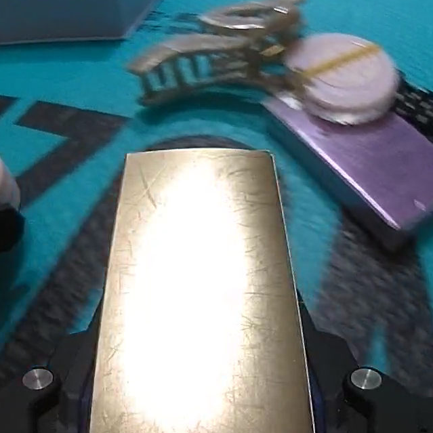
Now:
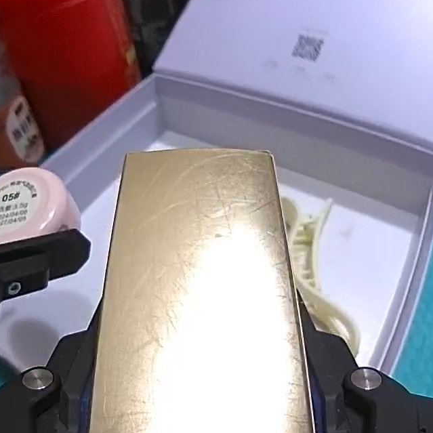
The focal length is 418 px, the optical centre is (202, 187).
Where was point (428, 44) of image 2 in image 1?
out of view
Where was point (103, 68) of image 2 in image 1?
out of view
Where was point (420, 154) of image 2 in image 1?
out of view
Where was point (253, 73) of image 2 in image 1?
out of view
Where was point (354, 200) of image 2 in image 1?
out of view
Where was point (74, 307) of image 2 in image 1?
out of view
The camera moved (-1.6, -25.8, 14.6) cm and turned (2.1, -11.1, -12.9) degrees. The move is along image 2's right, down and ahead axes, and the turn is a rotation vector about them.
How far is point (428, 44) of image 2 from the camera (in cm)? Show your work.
Match in image 1: out of view, so can't triangulate
Depth by eye ≈ 23.6 cm
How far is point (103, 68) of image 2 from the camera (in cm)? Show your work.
Match in image 1: out of view, so can't triangulate
Depth by eye ≈ 30.1 cm
